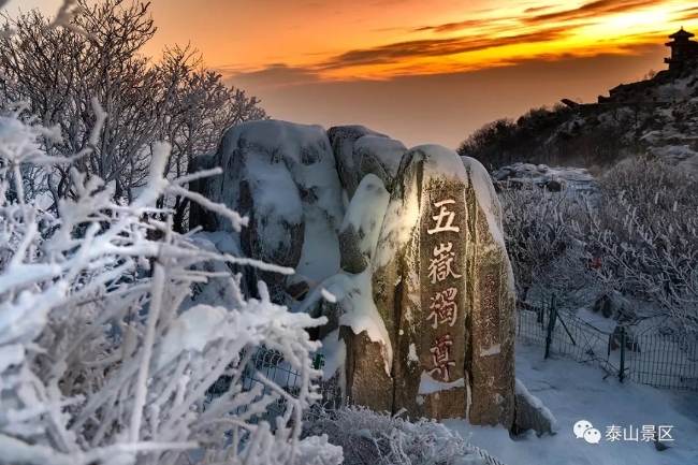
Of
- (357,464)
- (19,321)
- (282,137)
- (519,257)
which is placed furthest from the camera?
(519,257)

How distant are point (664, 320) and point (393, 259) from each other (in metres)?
7.94

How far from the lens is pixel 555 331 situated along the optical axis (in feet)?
42.0

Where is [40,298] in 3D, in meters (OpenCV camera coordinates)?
(-0.64, 0.14, 1.25)

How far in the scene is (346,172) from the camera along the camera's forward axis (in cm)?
959

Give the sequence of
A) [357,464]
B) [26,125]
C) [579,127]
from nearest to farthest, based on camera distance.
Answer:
[26,125]
[357,464]
[579,127]

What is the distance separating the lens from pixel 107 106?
438 inches

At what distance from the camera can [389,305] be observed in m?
7.45

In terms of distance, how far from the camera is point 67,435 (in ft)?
4.32

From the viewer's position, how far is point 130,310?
67.7 inches

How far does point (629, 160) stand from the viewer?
1160 inches

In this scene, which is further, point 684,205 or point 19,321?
point 684,205

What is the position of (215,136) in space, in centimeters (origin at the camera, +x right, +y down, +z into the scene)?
(-479, -342, 2152)

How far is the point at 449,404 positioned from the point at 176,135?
13016 millimetres

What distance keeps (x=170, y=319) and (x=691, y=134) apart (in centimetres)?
4351

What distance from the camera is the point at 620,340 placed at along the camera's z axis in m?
11.9

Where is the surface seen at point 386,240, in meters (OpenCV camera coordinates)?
(0.46, 0.09, 7.39)

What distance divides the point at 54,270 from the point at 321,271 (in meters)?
7.72

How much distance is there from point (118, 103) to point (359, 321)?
760cm

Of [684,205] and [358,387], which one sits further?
[684,205]

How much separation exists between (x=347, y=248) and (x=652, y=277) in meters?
7.89

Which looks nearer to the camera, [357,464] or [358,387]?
[357,464]

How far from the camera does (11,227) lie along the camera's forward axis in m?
1.87
